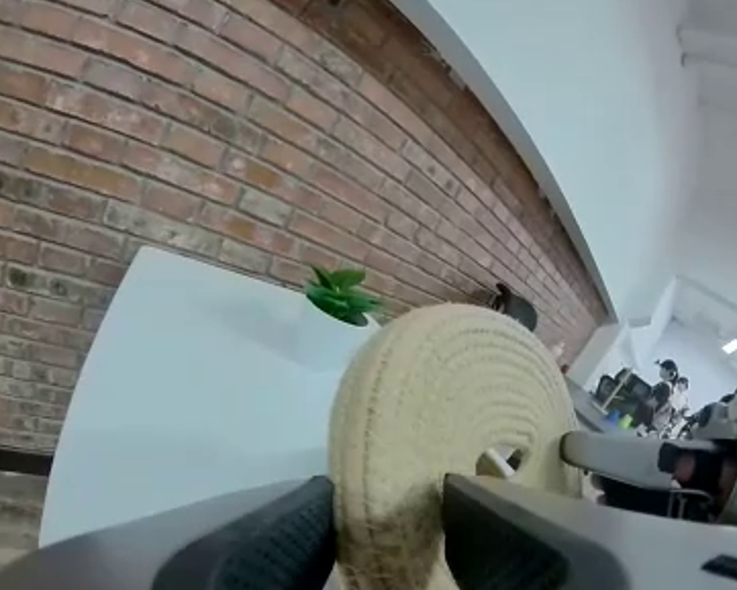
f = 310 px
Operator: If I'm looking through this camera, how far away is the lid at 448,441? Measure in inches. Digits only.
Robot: 4.3
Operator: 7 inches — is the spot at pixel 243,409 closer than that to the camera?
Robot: no
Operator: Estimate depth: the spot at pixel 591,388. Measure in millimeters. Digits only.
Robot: 2346
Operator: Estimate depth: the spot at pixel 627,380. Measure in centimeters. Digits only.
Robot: 186.0
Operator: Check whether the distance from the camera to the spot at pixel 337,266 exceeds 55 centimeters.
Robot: yes
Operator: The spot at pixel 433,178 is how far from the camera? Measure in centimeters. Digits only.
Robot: 86.0
